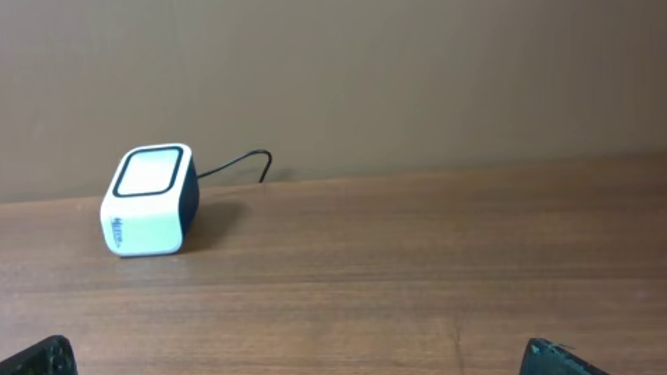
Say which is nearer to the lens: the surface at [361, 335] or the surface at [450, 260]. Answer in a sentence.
In the comparison between the surface at [361, 335] and the surface at [450, 260], the closer to the camera is the surface at [361, 335].
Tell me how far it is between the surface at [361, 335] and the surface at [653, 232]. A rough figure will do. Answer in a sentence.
The distance of the surface at [361, 335] from the surface at [653, 232] is about 306 mm.
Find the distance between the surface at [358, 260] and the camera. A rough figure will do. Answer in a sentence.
The surface at [358, 260] sits 454 mm from the camera.
